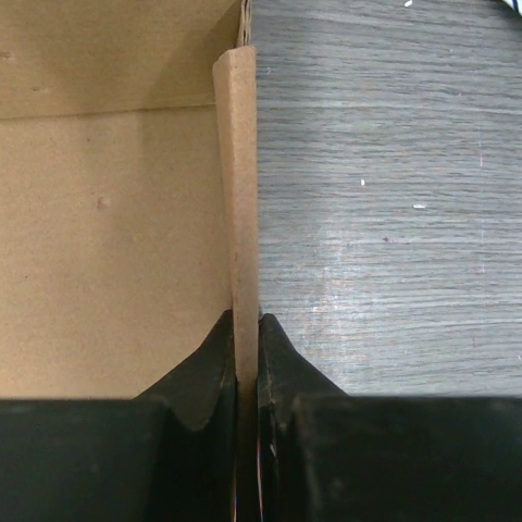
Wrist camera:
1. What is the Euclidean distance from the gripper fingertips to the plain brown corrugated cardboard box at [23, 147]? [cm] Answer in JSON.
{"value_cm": 8.4}
